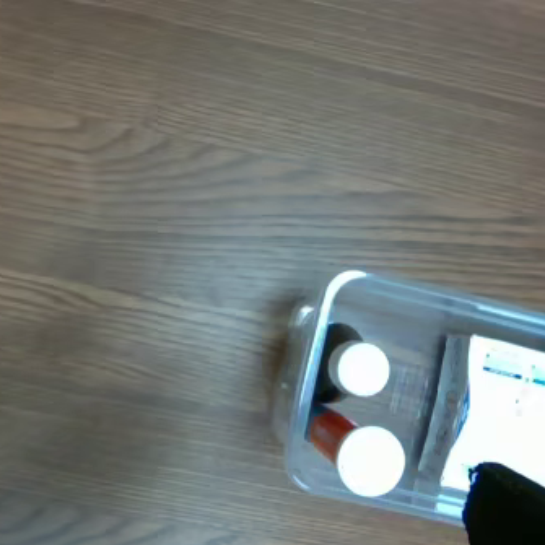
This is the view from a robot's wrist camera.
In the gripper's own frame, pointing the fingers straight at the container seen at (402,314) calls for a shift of 0.148 metres right and 0.123 metres down.
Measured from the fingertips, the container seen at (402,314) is 0.351 metres away.
